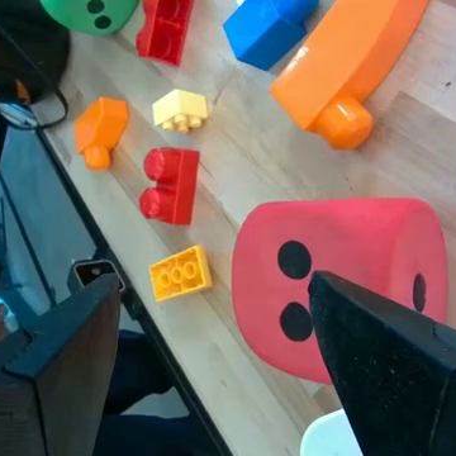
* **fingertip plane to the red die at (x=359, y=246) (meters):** 0.056
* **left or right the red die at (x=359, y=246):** right
